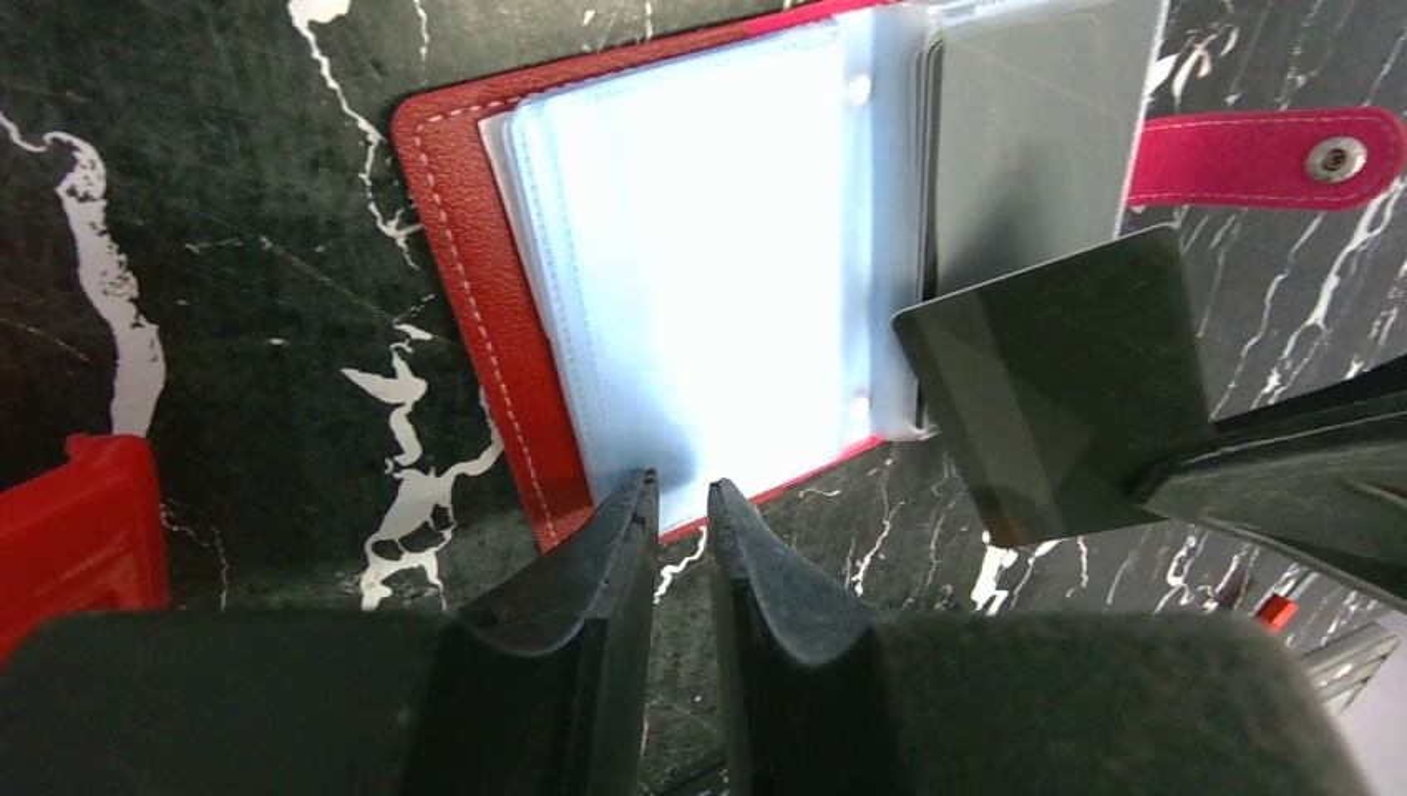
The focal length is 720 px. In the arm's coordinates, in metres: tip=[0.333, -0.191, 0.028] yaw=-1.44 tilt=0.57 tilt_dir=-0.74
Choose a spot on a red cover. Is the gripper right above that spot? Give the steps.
Red cover: at (437, 140)
Going straight down, the gripper lands at: (670, 479)
Error right in the image ≈ -0.036 m
Error up in the image ≈ 0.070 m
Image right, in the arm's axes = (cos(yaw), sin(yaw)) = (cos(-1.44), sin(-1.44)) = (0.130, -0.991)
Image up, in the arm's axes = (-sin(yaw), cos(yaw)) = (0.991, 0.130)
Move = error right * image right + error up * image up = -0.036 * (0.130, -0.991) + 0.070 * (0.991, 0.130) = (0.065, 0.045) m
Target = tip + move = (0.333, -0.191) + (0.065, 0.045) = (0.398, -0.146) m
Distance to move = sqrt(0.065^2 + 0.045^2) = 0.079 m
Lined up (within 0.02 m)? 0.079 >= 0.02, so no
